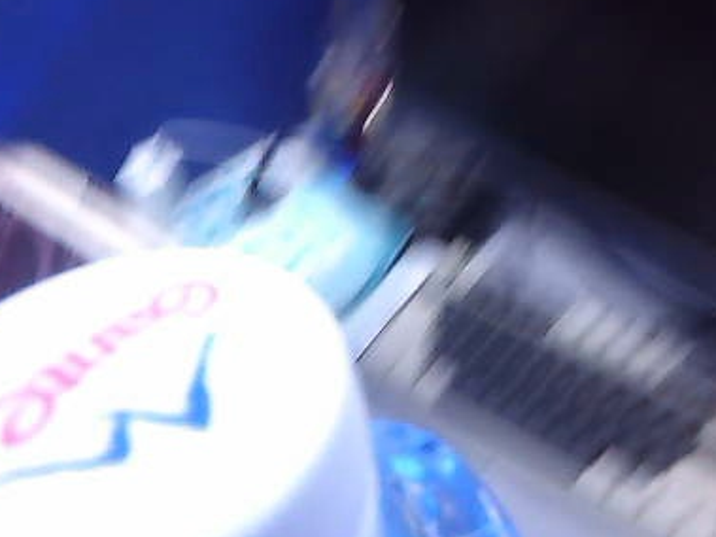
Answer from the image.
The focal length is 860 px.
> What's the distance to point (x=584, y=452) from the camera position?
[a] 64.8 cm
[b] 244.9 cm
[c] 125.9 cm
a
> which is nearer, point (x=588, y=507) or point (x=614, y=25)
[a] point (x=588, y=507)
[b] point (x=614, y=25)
b
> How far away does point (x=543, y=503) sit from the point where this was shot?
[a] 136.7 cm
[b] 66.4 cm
b
